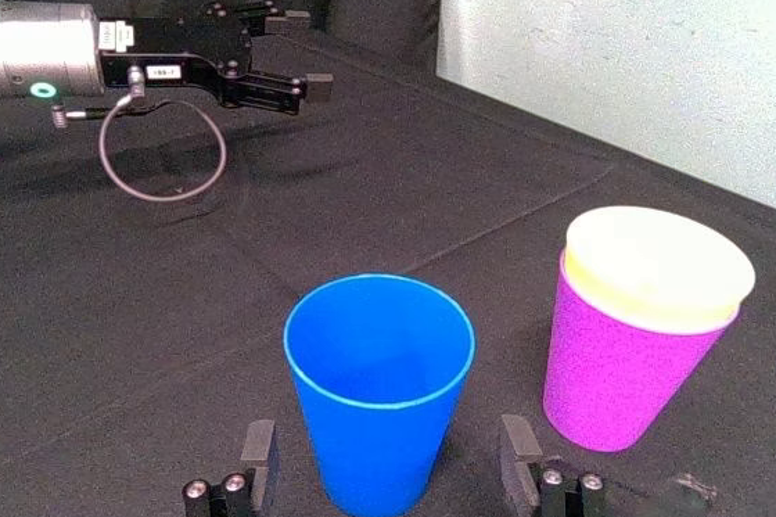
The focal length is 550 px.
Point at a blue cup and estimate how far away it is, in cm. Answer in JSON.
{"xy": [380, 344], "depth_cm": 22.5}
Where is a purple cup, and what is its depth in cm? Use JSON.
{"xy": [617, 372], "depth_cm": 20.2}
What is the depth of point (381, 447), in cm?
17.3
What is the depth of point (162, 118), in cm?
54.2
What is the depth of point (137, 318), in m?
0.31
